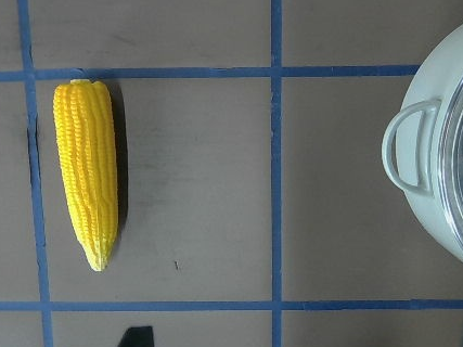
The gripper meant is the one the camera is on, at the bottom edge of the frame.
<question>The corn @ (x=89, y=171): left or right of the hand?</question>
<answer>Left</answer>
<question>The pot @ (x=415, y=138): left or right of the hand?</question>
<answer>Right</answer>
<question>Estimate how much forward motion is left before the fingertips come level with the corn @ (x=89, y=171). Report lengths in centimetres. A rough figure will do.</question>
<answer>30cm</answer>
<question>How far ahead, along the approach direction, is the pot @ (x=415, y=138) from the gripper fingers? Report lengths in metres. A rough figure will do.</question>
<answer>0.25m</answer>
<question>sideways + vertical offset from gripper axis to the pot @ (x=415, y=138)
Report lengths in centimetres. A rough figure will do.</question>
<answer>11cm right, 5cm up</answer>
